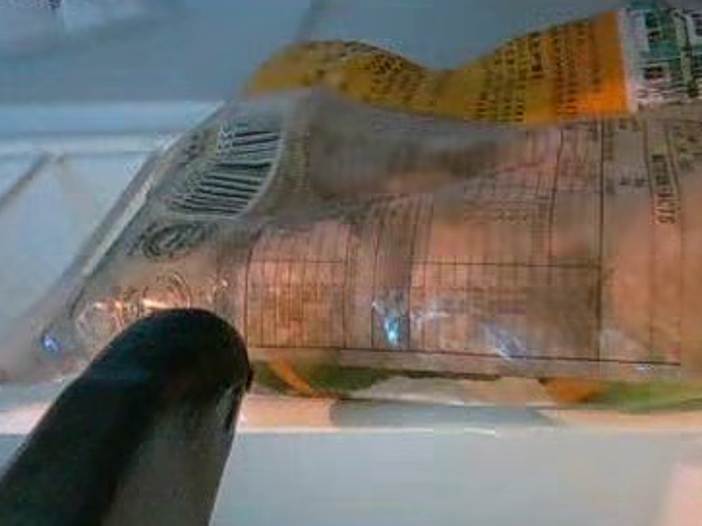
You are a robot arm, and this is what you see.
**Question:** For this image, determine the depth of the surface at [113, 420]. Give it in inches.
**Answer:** 2.9 inches

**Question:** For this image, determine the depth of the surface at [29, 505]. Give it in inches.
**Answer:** 2.6 inches

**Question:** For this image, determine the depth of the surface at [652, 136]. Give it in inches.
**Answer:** 5.1 inches

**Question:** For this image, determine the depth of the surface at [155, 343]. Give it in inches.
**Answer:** 3.4 inches

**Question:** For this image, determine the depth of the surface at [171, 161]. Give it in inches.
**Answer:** 6.3 inches

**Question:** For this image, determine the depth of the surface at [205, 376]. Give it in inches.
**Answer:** 3.5 inches

